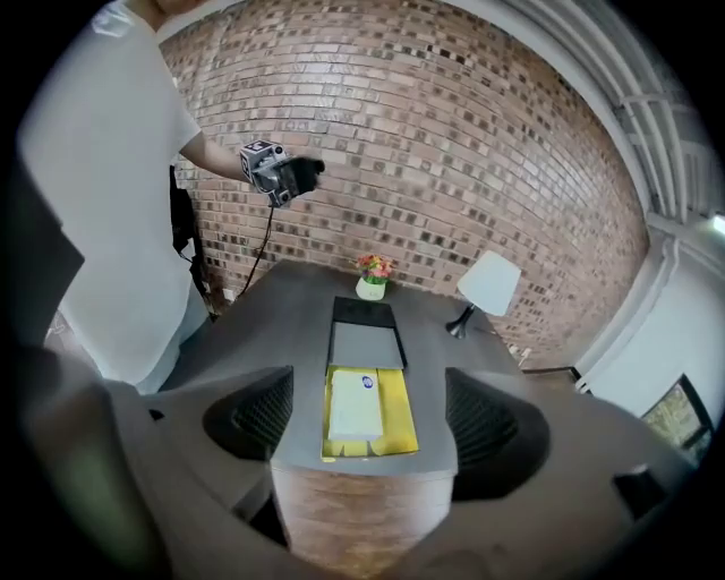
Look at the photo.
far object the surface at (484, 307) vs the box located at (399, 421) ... The surface at (484, 307).
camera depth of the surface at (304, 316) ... 58.5 cm.
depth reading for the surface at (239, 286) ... 103.8 cm.
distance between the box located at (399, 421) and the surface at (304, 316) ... 44.0 cm.
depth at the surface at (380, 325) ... 53.1 cm.
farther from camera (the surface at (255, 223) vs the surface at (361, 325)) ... The surface at (255, 223).
